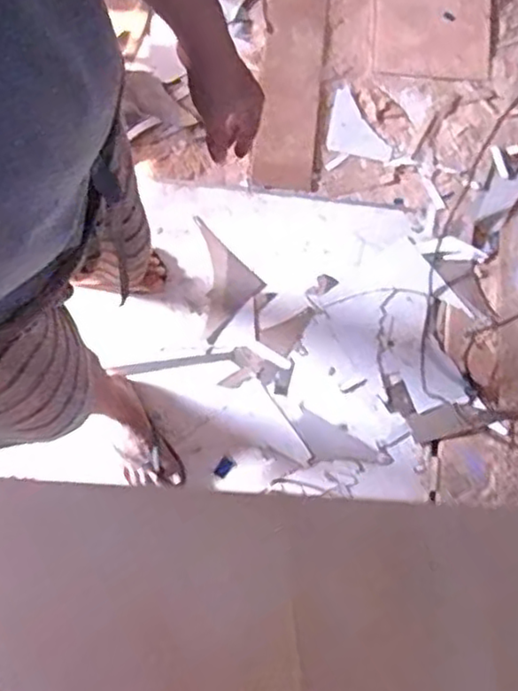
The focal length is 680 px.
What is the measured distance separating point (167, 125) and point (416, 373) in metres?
0.746

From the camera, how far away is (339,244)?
4.693 ft

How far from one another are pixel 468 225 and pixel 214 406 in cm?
65.9

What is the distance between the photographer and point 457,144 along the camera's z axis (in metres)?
1.459

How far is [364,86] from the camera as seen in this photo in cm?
149.1

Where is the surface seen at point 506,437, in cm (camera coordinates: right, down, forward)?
(48.4, 17.7, 135.6)

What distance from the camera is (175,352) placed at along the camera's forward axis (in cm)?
137.9

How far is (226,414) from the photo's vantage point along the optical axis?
1359mm

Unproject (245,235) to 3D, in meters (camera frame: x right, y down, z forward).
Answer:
(-0.029, -0.235, 1.429)

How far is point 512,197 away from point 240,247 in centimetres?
59.2

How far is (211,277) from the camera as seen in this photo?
1.415 m

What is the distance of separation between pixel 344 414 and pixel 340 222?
0.403 metres

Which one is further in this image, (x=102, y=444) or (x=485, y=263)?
(x=485, y=263)

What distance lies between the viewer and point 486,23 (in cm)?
151.0

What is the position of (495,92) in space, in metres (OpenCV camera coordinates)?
(0.525, -0.560, 1.464)

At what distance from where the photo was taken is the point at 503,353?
138.3 cm

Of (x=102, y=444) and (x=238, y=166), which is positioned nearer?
(x=102, y=444)

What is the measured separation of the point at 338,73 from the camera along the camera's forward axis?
1.495m

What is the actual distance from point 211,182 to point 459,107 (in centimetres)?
58.1

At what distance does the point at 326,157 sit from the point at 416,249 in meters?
0.285
